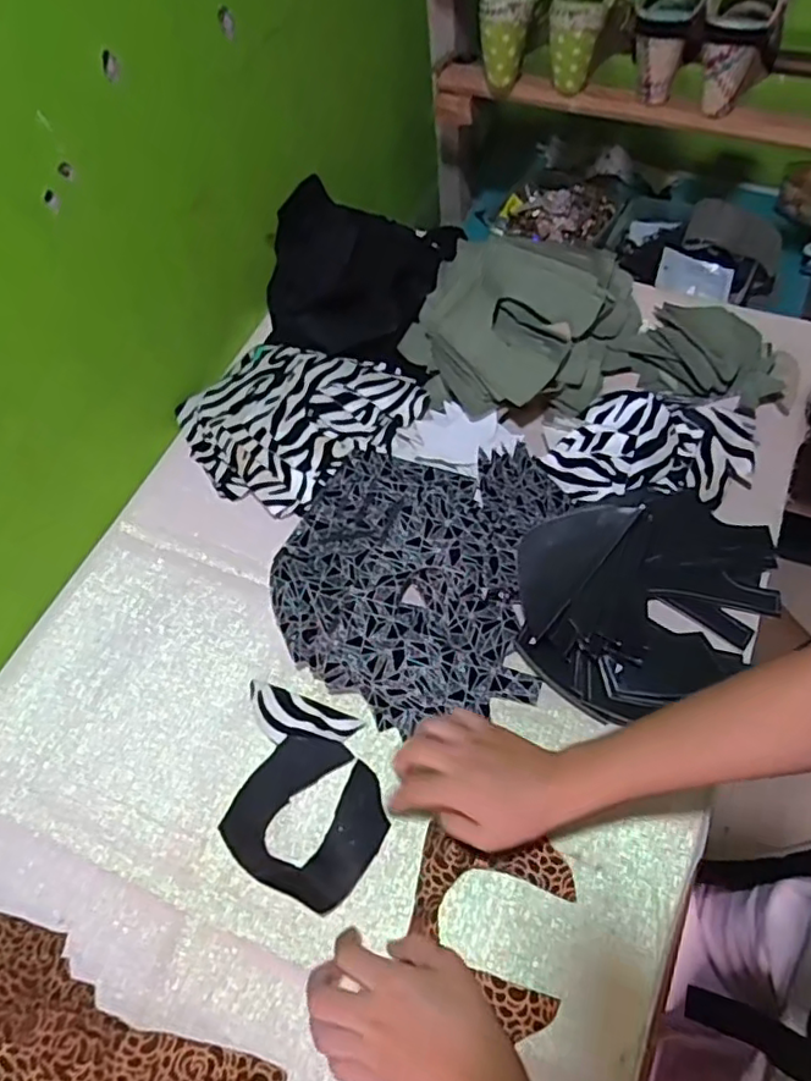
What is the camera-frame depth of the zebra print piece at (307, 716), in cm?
57.5
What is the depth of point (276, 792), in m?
0.53
